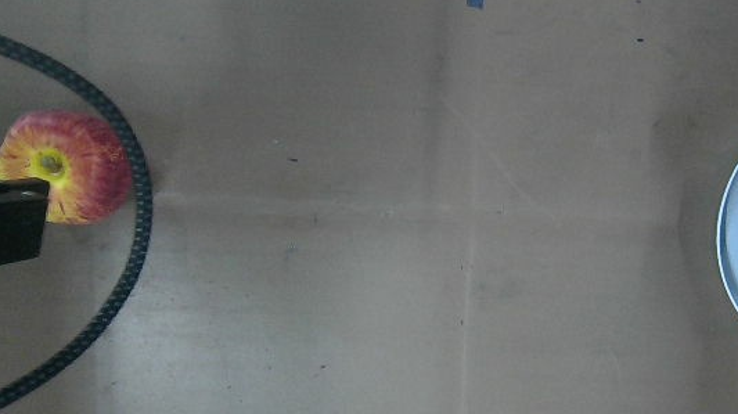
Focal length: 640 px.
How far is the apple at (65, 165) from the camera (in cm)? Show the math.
Real span ~ 6.3 cm
Opposite edges: (65, 111), (65, 222)
Apparent span = 222 - 111 = 111 px
Depth = focal length * real span / apparent span = 640 * 6.3 / 111 = 36.3 cm
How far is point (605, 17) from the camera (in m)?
0.41
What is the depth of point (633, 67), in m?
0.42
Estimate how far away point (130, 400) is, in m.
0.44
